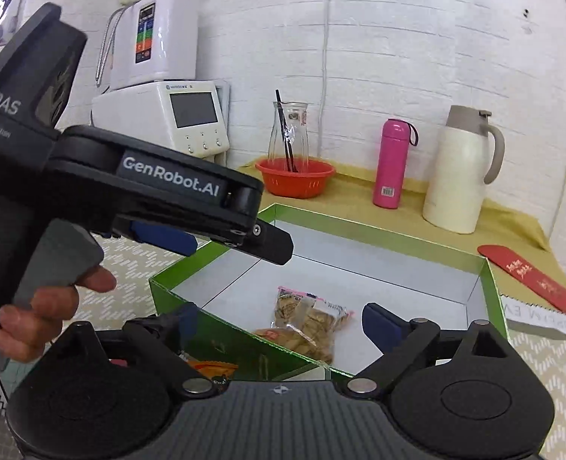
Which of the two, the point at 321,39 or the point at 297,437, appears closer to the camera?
the point at 297,437

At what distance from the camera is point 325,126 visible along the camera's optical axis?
680mm

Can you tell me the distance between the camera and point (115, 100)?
0.665 meters

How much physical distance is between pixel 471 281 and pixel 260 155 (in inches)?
25.93

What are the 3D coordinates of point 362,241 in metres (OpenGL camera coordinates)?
(0.095, -0.014, -0.327)

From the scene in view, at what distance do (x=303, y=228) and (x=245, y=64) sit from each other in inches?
23.78

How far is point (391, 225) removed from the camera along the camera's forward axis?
0.518 meters

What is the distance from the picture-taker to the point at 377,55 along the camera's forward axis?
1.806 ft

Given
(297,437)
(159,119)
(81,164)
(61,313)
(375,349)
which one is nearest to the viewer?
(297,437)

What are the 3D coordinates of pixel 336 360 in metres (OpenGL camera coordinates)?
(0.046, -0.111, -0.220)

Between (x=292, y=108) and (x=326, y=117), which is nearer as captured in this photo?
(x=292, y=108)

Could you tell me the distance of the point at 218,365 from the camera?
0.173 metres

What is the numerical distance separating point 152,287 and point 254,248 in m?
0.119

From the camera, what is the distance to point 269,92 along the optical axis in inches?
28.00

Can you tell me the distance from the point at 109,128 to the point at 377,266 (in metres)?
0.848

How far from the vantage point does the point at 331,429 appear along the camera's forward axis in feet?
0.133

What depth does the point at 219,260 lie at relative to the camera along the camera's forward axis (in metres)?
0.284

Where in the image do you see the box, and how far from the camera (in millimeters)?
(490, 284), 226 millimeters
